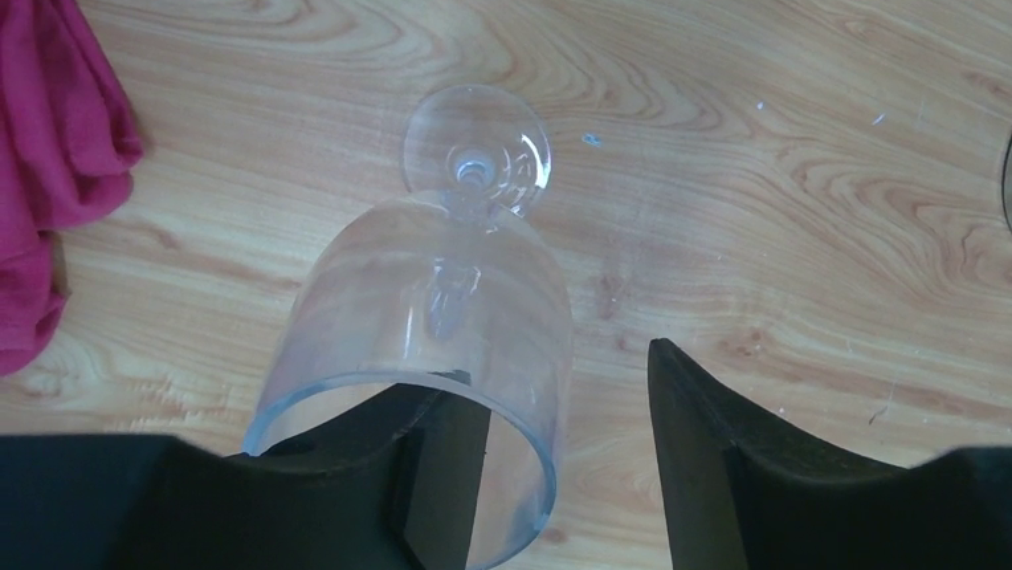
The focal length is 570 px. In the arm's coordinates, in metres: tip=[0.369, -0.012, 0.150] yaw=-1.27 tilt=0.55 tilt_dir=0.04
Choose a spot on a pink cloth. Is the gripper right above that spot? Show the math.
Pink cloth: at (72, 153)
Where the gripper would land: (530, 215)
Error right in the picture: about -0.178 m
Error up in the picture: about 0.035 m
Picture right, in the arm's axes = (cos(yaw), sin(yaw)) = (cos(-1.27), sin(-1.27)) = (0.296, -0.955)
Picture up, in the arm's axes = (-sin(yaw), cos(yaw)) = (0.955, 0.296)
Move = error right * picture right + error up * picture up = -0.178 * (0.296, -0.955) + 0.035 * (0.955, 0.296) = (-0.019, 0.180) m
New position = tip + move = (0.369, -0.012) + (-0.019, 0.180) = (0.350, 0.168) m
Length of the move = sqrt((-0.019)^2 + 0.180^2) = 0.181 m
Lined up (within 0.02 m)? 0.181 >= 0.02, so no
